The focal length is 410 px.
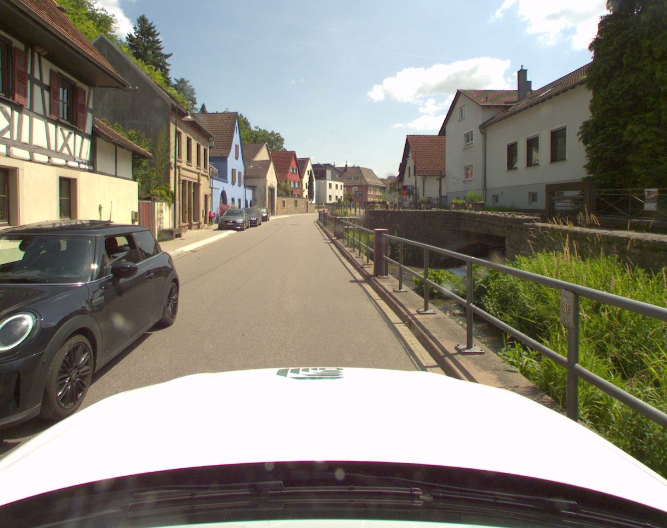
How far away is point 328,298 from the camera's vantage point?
25.2 ft

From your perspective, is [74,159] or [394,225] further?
[394,225]

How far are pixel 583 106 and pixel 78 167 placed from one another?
2211cm

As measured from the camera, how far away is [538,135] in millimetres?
24129

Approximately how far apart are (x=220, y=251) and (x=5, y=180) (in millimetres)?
8170

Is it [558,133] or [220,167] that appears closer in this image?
[558,133]

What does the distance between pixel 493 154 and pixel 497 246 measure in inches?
657

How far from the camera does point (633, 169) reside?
16568mm

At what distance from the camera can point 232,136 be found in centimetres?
4104

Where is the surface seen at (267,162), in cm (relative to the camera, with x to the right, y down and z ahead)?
(-998, -1466, 5803)

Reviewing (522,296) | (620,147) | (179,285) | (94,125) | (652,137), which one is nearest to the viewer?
(179,285)

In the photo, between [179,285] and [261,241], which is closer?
[179,285]

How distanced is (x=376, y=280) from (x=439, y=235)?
26.9 feet

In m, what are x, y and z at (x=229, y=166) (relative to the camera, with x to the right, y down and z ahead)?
(-10.72, -9.70, 39.83)

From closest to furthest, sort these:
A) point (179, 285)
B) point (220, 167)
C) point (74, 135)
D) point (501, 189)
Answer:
point (179, 285) → point (74, 135) → point (501, 189) → point (220, 167)

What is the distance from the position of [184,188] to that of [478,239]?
17.6 metres

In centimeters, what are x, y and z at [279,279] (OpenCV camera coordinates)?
(-132, 34, 968)

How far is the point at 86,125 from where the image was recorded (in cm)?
1122

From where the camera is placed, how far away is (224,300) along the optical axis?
7365 mm

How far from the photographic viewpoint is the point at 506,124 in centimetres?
2781

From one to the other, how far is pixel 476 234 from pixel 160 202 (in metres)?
14.3

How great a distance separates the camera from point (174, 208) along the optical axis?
2121 centimetres

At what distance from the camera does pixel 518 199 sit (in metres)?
26.9
